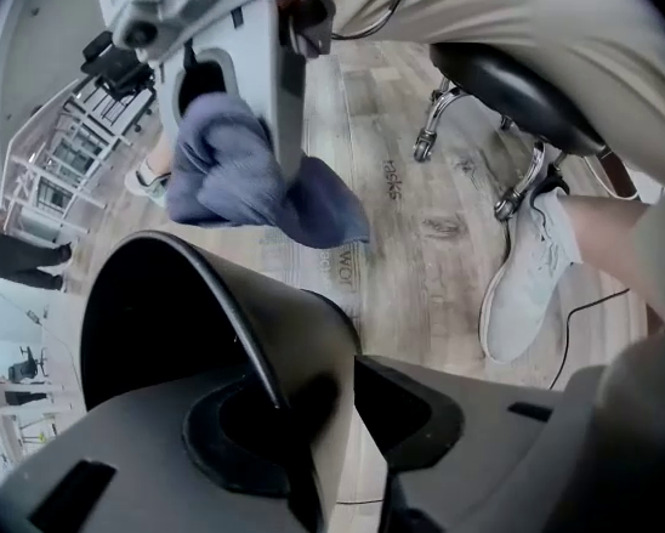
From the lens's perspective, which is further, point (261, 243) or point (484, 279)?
point (261, 243)

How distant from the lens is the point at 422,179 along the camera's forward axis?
1.058 ft

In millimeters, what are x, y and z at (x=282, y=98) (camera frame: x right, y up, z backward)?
(-21, 72, -60)

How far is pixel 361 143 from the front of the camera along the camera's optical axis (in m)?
0.371

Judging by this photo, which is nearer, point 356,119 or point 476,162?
point 476,162

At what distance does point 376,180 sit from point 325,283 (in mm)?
225

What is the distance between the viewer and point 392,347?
0.259m

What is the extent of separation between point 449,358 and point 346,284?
0.202m

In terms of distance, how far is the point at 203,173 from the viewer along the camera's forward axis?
67 mm

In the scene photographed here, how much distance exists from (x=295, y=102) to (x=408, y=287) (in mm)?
274

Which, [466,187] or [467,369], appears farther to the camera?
[466,187]

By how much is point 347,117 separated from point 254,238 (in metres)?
0.398

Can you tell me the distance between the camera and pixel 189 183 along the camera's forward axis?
0.071m

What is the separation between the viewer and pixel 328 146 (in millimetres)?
385

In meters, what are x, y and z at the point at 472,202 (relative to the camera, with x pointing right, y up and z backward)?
(0.269, 0.123, -0.293)

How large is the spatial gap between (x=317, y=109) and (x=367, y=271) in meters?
0.494

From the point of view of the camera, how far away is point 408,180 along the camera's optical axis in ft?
1.073

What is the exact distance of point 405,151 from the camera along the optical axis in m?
0.347

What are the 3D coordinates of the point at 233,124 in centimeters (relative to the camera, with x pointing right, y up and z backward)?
(-3.8, 5.6, -5.6)

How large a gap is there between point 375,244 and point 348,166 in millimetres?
185

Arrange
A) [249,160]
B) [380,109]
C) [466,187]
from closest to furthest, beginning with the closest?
[249,160], [466,187], [380,109]

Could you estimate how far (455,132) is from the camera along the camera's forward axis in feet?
1.121

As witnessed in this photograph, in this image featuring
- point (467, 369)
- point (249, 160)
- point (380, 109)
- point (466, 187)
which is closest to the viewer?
point (249, 160)
